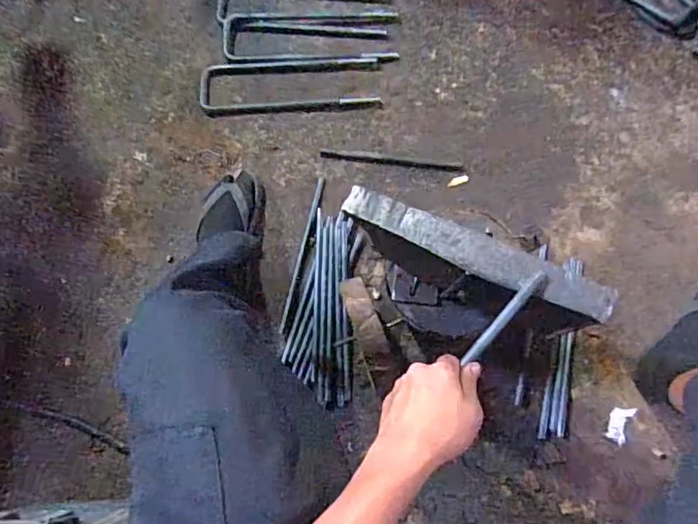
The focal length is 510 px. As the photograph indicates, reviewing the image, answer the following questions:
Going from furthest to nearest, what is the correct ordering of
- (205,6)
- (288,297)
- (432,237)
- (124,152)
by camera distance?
(205,6), (124,152), (288,297), (432,237)

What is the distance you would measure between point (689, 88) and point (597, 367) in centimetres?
59.8

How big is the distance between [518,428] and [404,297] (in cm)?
32.1

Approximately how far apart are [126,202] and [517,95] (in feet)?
2.63

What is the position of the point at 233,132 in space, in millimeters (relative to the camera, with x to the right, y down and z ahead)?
(-229, -257, 1007)

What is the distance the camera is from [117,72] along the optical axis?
1068 mm

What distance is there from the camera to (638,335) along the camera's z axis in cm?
87.0

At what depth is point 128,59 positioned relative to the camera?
3.549 feet

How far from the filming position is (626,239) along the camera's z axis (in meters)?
0.94

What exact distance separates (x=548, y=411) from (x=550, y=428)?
0.03 m

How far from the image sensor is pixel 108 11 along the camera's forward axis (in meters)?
1.12

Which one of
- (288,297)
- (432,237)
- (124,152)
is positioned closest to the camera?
(432,237)

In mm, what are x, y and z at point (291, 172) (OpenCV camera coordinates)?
(-111, -172, 977)

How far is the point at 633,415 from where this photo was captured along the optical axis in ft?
2.73

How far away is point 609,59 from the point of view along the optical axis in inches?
41.16

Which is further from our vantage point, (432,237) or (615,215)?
(615,215)

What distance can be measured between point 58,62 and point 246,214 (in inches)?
22.98

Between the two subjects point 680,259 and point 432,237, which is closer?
point 432,237

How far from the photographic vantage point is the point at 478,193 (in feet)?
3.16

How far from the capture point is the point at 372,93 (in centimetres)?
103.5

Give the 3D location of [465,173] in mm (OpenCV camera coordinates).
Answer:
(224, -169, 975)

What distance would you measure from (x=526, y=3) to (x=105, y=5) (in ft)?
3.03
